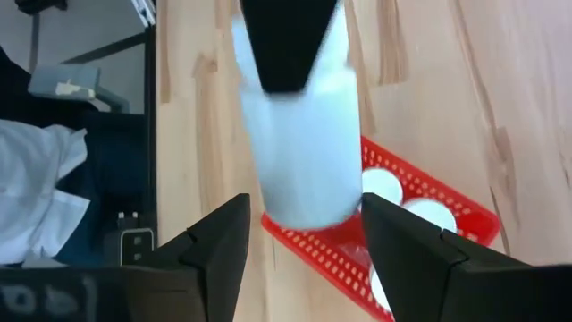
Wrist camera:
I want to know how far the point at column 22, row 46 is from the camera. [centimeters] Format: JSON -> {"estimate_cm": 192.7}
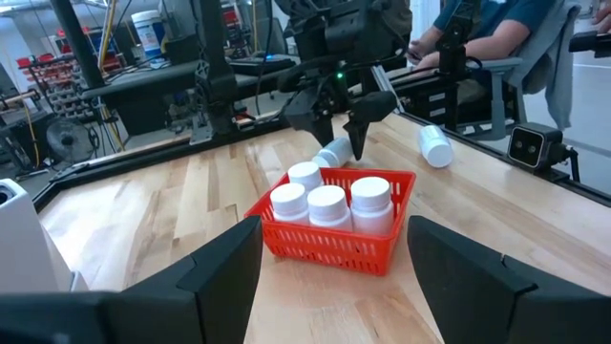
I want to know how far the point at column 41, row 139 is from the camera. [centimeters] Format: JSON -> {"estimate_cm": 321.6}
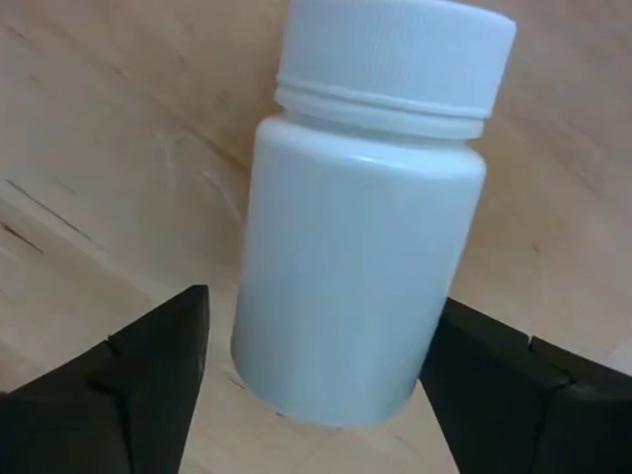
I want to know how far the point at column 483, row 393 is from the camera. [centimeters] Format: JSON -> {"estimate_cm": 7.7}
